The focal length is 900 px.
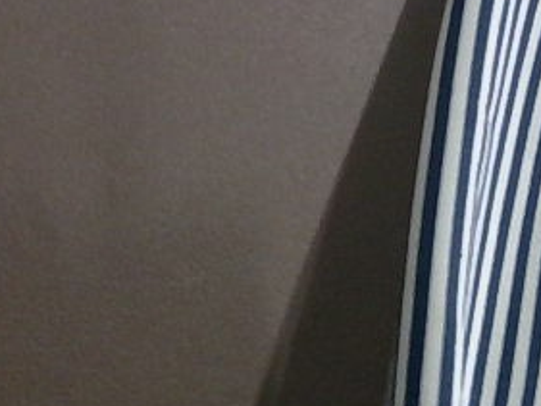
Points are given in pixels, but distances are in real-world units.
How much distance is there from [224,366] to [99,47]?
0.063 metres

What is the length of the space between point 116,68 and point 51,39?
0.039ft

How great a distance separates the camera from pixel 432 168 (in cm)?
17.4

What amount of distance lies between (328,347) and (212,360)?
0.024 metres

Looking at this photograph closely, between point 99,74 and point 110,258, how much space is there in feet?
0.108

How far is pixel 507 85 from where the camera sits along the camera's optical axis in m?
0.189

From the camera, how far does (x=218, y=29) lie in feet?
0.566

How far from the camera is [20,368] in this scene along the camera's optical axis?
0.157m

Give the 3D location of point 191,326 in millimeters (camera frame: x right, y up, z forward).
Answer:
(-14, -23, 168)

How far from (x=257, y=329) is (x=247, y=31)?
0.058 metres

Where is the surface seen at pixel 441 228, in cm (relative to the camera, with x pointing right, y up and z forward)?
(3.3, -0.5, 16.8)

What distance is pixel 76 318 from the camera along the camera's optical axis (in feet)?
0.528

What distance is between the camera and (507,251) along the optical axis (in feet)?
0.612

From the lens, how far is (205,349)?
169mm

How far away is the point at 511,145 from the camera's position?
0.189 meters

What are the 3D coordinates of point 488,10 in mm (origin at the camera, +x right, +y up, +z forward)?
(47, 42, 190)

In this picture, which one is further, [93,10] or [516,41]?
[516,41]

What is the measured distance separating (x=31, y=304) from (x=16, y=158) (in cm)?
2.5

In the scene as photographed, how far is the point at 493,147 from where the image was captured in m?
0.186

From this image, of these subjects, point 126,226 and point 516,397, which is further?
point 516,397
